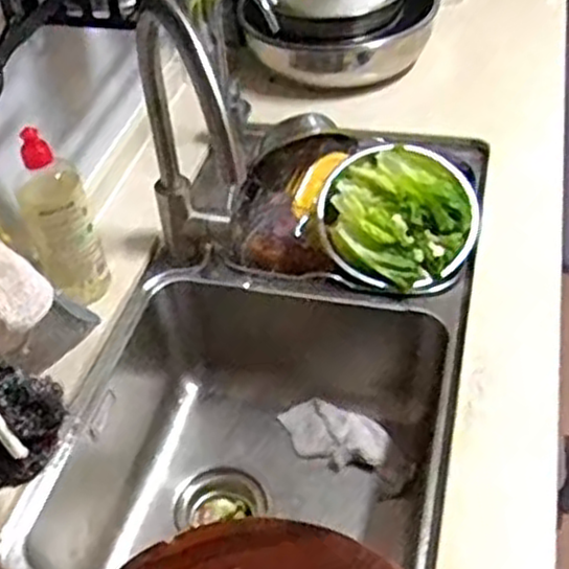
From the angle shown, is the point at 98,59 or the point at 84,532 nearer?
the point at 84,532

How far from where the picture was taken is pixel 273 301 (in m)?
0.95

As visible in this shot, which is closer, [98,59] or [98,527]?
[98,527]

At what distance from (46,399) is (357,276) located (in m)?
0.44

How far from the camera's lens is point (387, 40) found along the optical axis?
116.6 centimetres

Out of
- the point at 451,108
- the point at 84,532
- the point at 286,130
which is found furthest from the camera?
the point at 451,108

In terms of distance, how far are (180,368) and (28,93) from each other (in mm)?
391

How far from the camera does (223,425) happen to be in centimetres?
100.5

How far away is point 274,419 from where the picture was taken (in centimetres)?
100.9

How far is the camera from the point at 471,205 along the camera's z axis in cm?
94.8

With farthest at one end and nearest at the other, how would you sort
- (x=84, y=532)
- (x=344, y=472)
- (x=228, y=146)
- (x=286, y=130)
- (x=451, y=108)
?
(x=451, y=108) → (x=286, y=130) → (x=344, y=472) → (x=84, y=532) → (x=228, y=146)

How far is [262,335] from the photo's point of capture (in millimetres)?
986

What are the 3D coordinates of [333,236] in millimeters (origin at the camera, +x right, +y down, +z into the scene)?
(57, -56, 929)

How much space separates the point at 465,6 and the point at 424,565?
3.256 feet

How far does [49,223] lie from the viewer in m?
0.83

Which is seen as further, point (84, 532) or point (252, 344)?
point (252, 344)

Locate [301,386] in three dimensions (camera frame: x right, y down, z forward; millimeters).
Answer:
(22, 133, 1013)

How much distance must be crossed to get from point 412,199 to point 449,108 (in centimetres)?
46.1

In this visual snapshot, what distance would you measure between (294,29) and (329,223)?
1.251 ft

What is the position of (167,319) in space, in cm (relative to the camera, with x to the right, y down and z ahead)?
(-14.7, 4.4, 97.5)

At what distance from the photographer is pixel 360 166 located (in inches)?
38.20

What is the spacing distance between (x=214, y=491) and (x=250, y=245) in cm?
32.2

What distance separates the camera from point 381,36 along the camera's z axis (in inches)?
45.77
